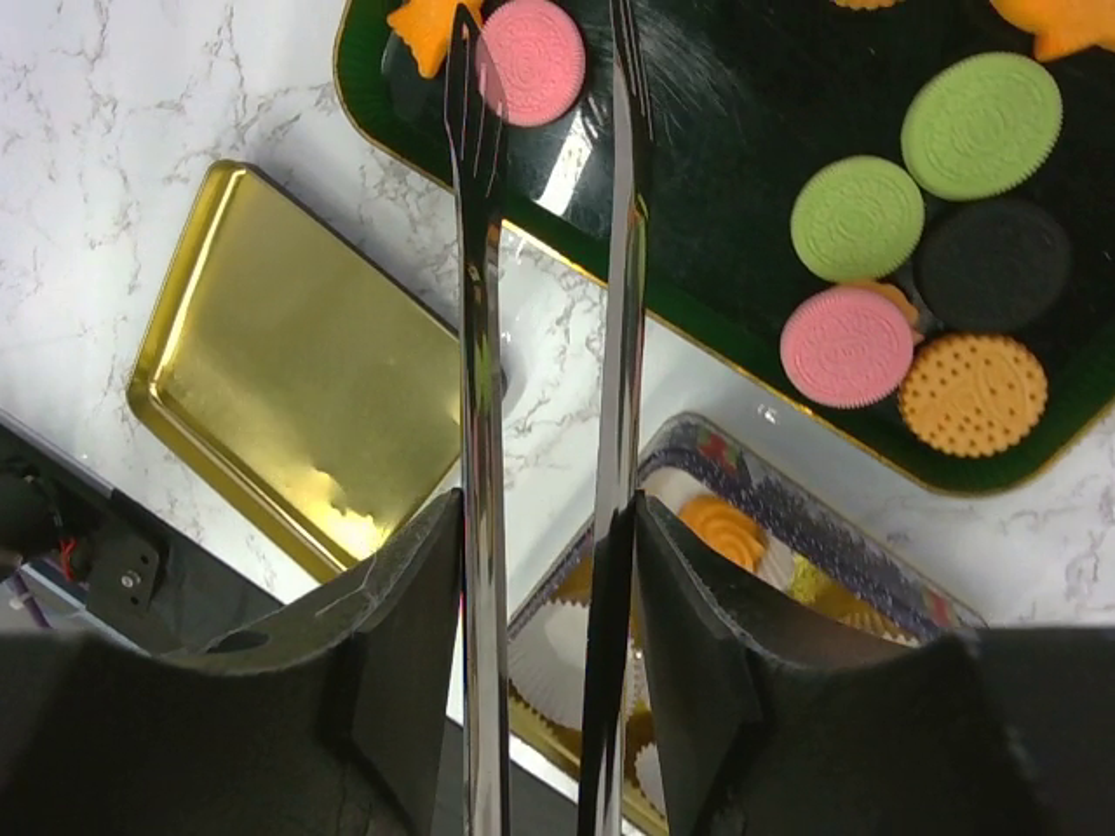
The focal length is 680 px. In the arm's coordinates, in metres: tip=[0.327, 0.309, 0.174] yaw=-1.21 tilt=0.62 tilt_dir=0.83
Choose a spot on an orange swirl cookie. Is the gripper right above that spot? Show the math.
Orange swirl cookie: pixel (729, 532)
Where the gripper would land: (661, 356)
Offset right in the image ≈ 0.036 m
Offset up in the image ≈ -0.070 m
Image right, in the arm's axes = (cos(yaw), sin(yaw)) = (cos(-1.21), sin(-1.21)) = (0.353, -0.936)
Image up, in the arm's axes = (-sin(yaw), cos(yaw)) = (0.936, 0.353)
Move = offset right × image right + offset up × image up = 0.036 × (0.353, -0.936) + (-0.070) × (0.936, 0.353) = (-0.053, -0.058) m
Target = tip + move = (0.327, 0.309) + (-0.053, -0.058) = (0.274, 0.251) m
Length of the move = √((-0.053)² + (-0.058)²) = 0.079 m
Lined up (within 0.02 m)? 0.079 ≥ 0.02, so no
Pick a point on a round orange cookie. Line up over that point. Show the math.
Round orange cookie: pixel (973, 391)
Where the gripper would land: (661, 356)
Offset right in the image ≈ 0.117 m
Offset up in the image ≈ -0.001 m
Image right, in the arm's axes = (cos(yaw), sin(yaw)) = (cos(-1.21), sin(-1.21)) = (0.353, -0.936)
Image up, in the arm's axes = (-sin(yaw), cos(yaw)) = (0.936, 0.353)
Move = offset right × image right + offset up × image up = 0.117 × (0.353, -0.936) + (-0.001) × (0.936, 0.353) = (0.040, -0.110) m
Target = tip + move = (0.327, 0.309) + (0.040, -0.110) = (0.367, 0.199) m
Length of the move = √(0.040² + (-0.110)²) = 0.117 m
Lined up to begin with (within 0.02 m)? 0.117 ≥ 0.02, so no
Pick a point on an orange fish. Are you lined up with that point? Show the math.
Orange fish: pixel (1074, 30)
Where the gripper would land: (661, 356)
Offset right in the image ≈ 0.123 m
Offset up in the image ≈ 0.115 m
Image right, in the arm's axes = (cos(yaw), sin(yaw)) = (cos(-1.21), sin(-1.21)) = (0.353, -0.936)
Image up, in the arm's axes = (-sin(yaw), cos(yaw)) = (0.936, 0.353)
Move = offset right × image right + offset up × image up = 0.123 × (0.353, -0.936) + 0.115 × (0.936, 0.353) = (0.151, -0.075) m
Target = tip + move = (0.327, 0.309) + (0.151, -0.075) = (0.478, 0.234) m
Length of the move = √(0.151² + (-0.075)²) = 0.169 m
Lined up (within 0.02 m)? 0.169 ≥ 0.02, so no
